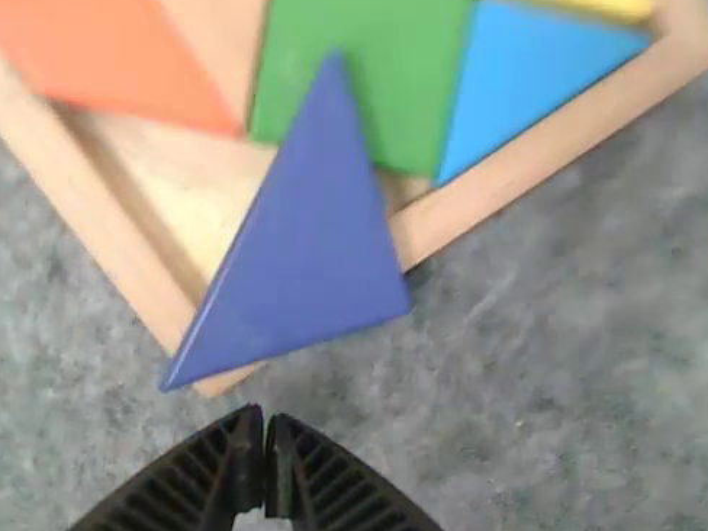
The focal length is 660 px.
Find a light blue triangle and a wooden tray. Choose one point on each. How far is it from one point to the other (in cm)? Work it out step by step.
Light blue triangle: pixel (533, 66), depth ≈ 12.3 cm
Wooden tray: pixel (41, 140), depth ≈ 11.9 cm
Gap across the image ≈ 9.1 cm
Depth gap = 12.3 - 11.9 = 0.4 cm
Total distance = √(gap across the image² + depth gap²) = √(9.1² + 0.4²) = 9.1 cm
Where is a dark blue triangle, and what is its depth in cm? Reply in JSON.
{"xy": [301, 256], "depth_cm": 11.9}
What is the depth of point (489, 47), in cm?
12.1
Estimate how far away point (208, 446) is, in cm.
11.3
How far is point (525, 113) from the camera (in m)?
0.12
